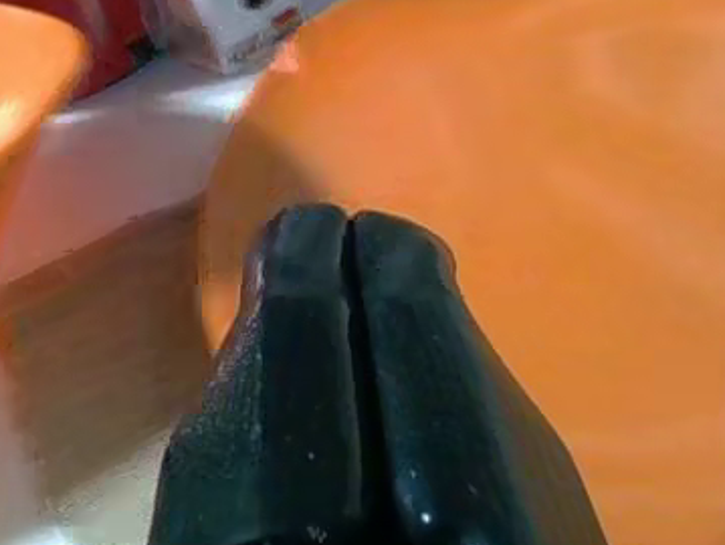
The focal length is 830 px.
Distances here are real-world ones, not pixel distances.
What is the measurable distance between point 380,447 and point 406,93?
0.210 meters

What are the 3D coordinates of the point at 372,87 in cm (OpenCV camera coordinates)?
(0.3, -6.0, 26.6)

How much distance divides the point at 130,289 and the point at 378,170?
0.078m

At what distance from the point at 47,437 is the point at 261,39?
18.9 cm

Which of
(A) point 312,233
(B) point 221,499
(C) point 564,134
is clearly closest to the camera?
(B) point 221,499

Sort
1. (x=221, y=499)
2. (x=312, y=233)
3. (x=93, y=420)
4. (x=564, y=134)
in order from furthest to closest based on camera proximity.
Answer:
(x=564, y=134)
(x=93, y=420)
(x=312, y=233)
(x=221, y=499)

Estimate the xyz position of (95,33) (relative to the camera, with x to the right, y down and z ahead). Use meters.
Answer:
(-0.110, -0.098, 0.322)

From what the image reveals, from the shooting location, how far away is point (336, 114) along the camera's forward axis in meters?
0.259

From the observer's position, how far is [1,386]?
0.690 feet

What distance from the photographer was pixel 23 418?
200mm

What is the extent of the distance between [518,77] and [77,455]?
16.9cm

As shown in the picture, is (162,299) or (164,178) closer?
(162,299)

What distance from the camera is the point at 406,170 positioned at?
0.235m

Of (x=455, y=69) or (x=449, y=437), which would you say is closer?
(x=449, y=437)

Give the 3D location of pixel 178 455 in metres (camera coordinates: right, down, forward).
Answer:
(-0.015, 0.015, 0.068)

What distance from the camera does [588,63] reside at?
10.09 inches

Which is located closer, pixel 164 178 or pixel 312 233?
pixel 312 233

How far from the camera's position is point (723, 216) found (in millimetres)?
199

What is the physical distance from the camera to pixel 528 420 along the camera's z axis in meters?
0.071

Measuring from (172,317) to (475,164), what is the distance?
0.093m

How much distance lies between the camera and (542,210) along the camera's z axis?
0.699 feet

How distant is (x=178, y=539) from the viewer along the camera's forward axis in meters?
0.061
